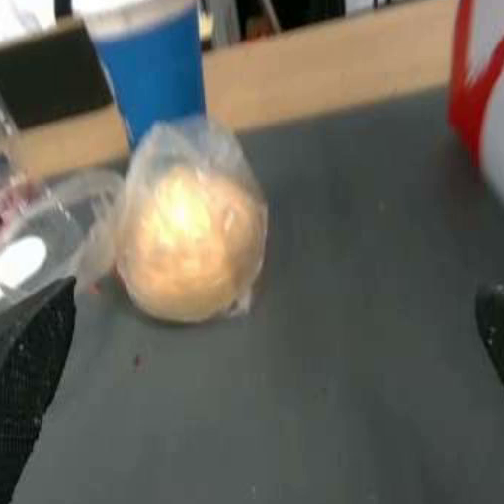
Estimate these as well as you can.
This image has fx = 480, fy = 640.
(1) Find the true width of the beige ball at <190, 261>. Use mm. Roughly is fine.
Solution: 78mm
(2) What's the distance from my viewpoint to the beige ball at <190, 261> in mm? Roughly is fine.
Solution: 252mm
